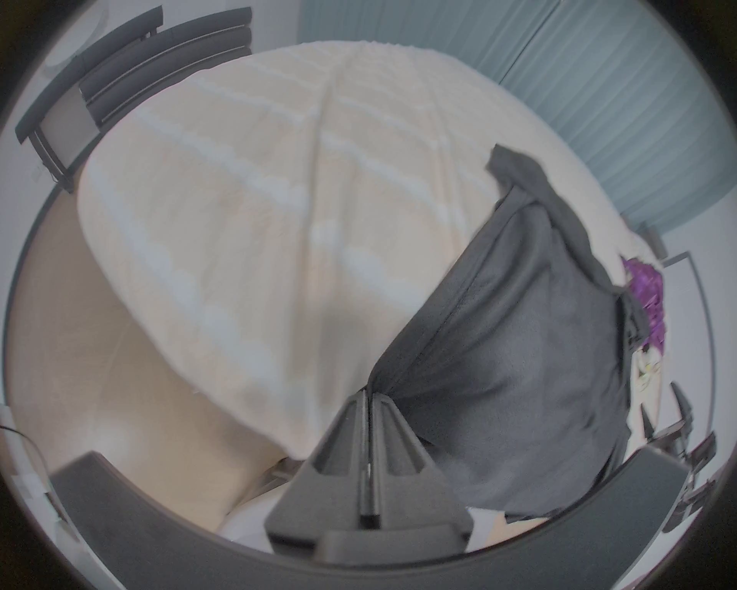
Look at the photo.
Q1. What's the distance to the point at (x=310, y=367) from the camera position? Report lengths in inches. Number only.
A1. 3.3

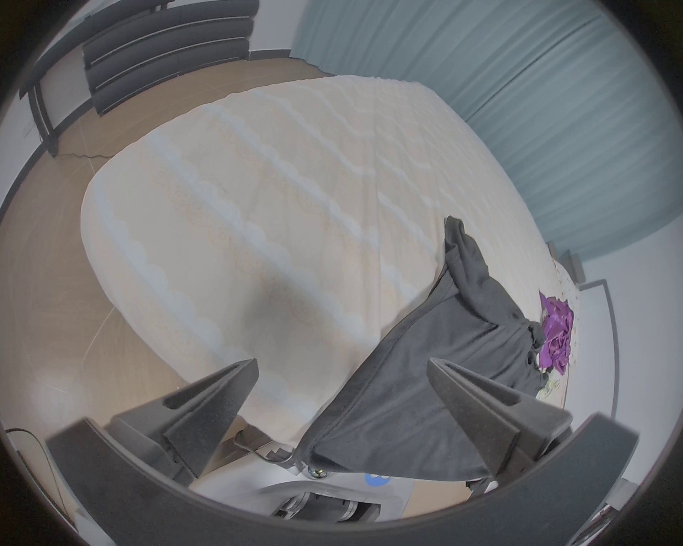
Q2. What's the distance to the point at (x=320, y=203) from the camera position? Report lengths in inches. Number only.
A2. 6.7

